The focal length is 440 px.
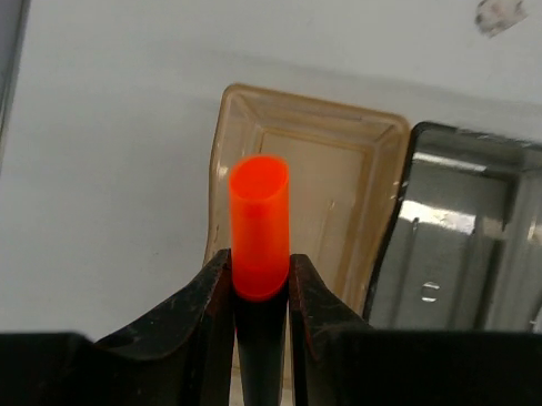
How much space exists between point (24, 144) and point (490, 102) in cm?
27.5

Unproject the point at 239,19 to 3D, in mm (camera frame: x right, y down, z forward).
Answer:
(-18, -106, 253)

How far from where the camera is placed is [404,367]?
0.032 m

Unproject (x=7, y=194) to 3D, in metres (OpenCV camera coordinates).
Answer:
(-0.164, -0.005, 0.274)

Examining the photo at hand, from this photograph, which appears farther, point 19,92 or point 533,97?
point 19,92

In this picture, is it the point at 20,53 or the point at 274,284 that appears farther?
the point at 20,53

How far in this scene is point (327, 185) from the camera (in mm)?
247

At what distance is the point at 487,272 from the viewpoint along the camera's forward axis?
0.238 m

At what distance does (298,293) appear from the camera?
0.340 ft

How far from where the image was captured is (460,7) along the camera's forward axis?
0.238 m

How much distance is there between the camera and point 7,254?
10.79 inches

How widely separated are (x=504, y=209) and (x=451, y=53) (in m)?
0.091

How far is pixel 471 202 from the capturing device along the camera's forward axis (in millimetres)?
239

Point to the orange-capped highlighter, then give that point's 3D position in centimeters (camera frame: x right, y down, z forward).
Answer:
(258, 222), at (-0.3, 0.5, 10.5)

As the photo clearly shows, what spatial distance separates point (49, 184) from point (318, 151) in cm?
16.5

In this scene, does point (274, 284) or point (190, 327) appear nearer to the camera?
point (190, 327)

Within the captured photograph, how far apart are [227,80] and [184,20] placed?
4.4 centimetres

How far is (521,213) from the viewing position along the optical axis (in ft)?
0.765
